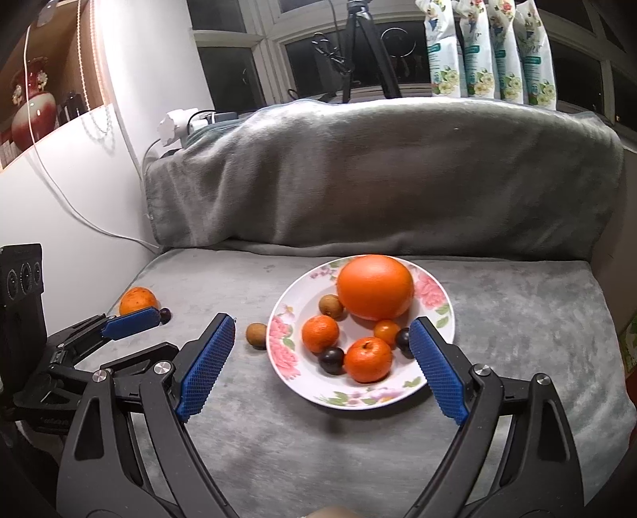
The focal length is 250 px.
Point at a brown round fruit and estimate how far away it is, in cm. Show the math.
Position in the image: (331, 306)
Endpoints: (319, 300), (344, 310)
Apparent span = √((344 - 319)² + (310 - 300)²) = 27 px
Actual span ≈ 2.8 cm
Distance from the camera = focal length · actual span / apparent span = 250 · 2.8 / 27 = 25.9 cm
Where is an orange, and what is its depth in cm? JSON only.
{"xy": [136, 300], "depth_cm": 30.2}
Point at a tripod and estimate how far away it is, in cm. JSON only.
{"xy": [377, 53], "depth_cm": 25.1}
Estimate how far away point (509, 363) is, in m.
0.160
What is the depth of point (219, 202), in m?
0.357
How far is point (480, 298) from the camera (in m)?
0.229
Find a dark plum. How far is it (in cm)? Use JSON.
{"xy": [165, 314], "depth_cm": 31.3}
